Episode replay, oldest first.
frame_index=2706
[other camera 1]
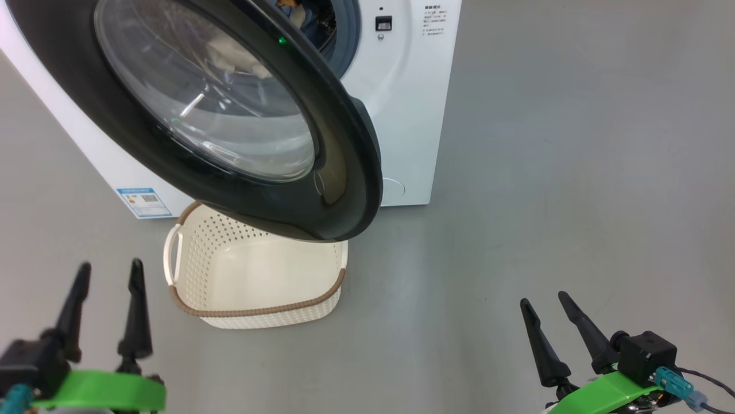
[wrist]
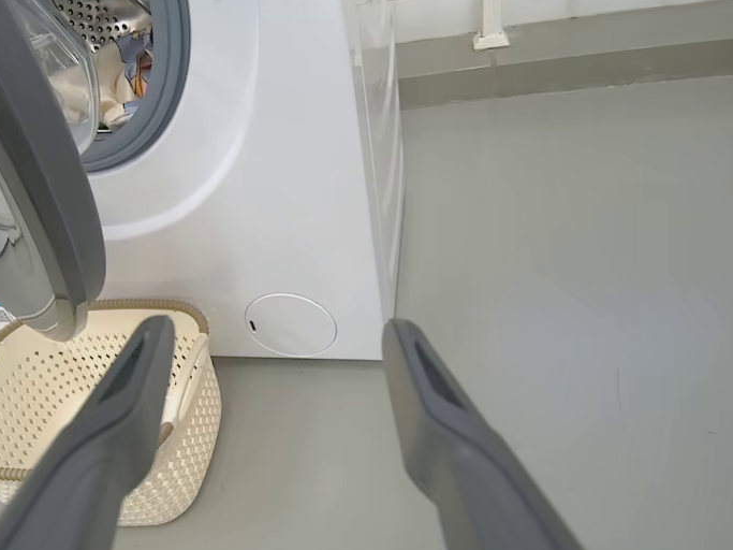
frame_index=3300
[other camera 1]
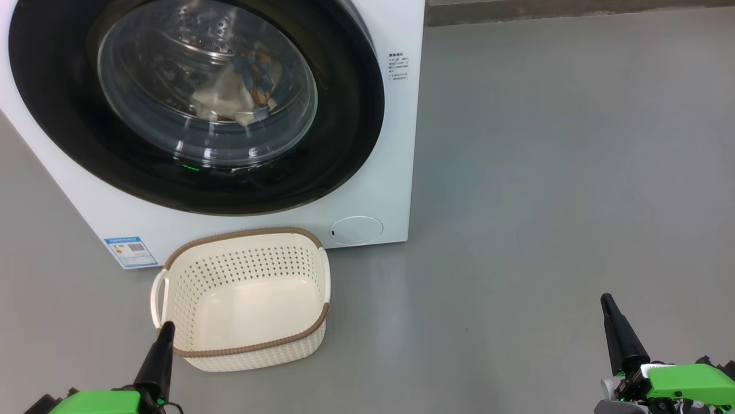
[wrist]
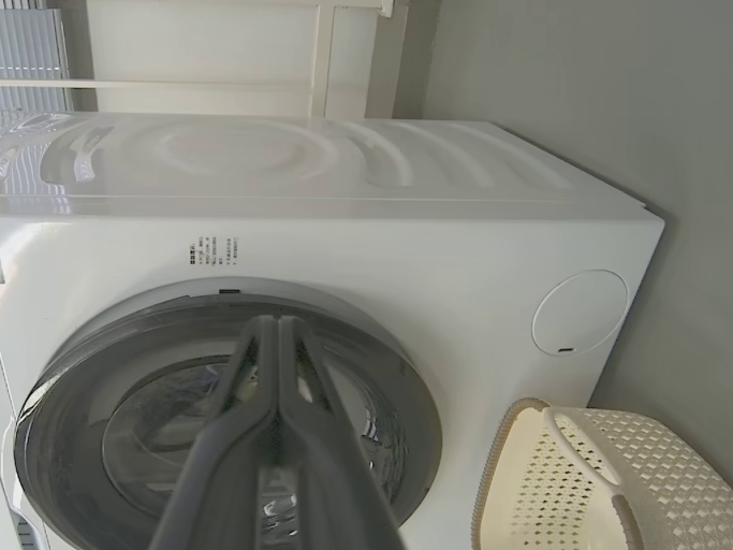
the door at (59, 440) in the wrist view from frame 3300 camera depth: 50 cm
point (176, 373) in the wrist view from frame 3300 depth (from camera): 51 cm
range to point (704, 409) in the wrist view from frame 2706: 54 cm
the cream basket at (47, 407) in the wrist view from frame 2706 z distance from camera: 59 cm
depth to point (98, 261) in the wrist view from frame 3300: 43 cm
